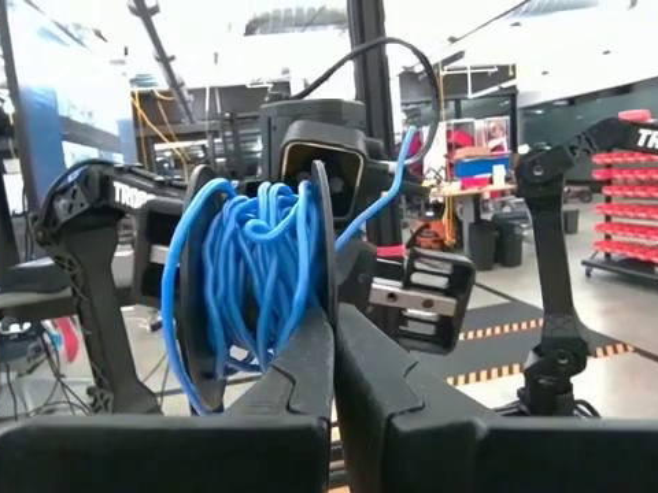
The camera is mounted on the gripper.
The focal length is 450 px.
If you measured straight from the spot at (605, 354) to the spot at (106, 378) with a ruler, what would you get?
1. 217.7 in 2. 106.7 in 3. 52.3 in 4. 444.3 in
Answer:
2
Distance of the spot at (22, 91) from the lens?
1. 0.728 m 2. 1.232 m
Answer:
1
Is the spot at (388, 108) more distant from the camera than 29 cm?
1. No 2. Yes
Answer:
2
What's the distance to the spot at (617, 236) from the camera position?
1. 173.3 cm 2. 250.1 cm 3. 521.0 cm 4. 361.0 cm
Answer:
4
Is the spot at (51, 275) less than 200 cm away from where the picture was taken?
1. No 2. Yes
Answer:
2
